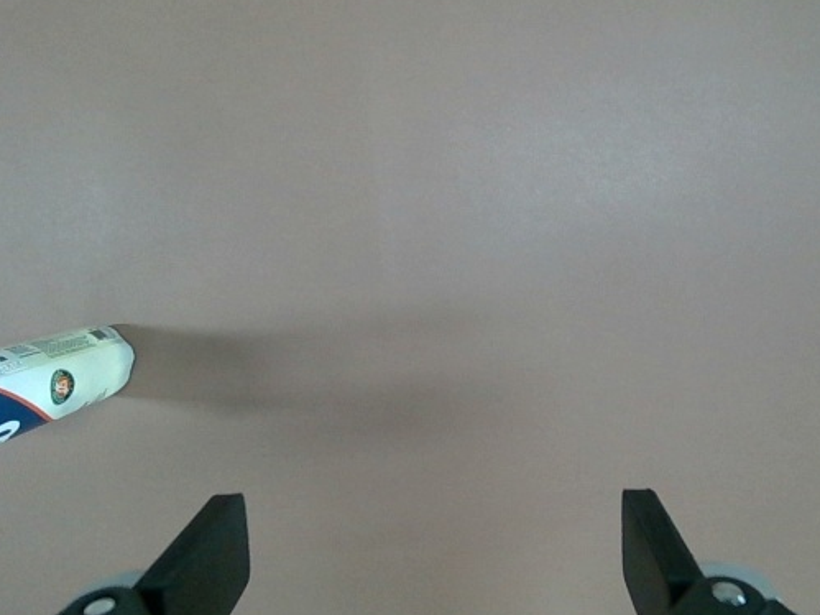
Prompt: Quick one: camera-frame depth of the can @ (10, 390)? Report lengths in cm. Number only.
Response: 44.2

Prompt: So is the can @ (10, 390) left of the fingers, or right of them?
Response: left

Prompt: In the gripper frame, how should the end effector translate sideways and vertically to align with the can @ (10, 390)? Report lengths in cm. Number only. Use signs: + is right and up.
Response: -31.4, -5.6

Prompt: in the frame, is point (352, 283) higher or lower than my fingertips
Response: higher

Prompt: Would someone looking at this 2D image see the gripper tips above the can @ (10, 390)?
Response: no

